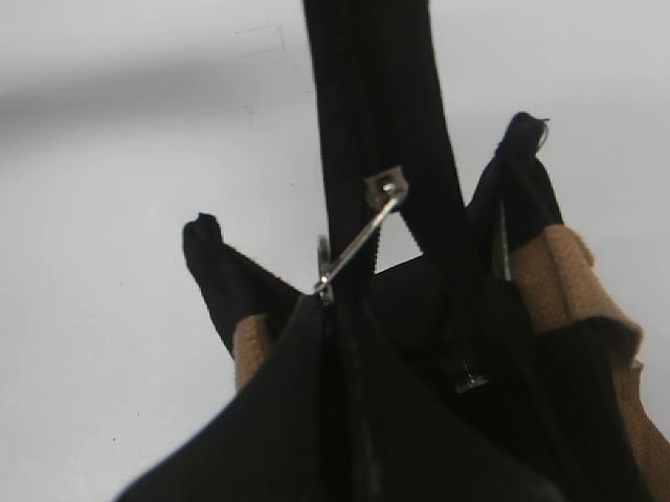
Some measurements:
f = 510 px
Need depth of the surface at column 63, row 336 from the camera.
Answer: 13.5 inches
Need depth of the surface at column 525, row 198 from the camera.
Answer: 5.4 inches
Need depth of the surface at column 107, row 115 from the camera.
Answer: 16.3 inches
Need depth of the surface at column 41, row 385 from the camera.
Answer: 13.0 inches
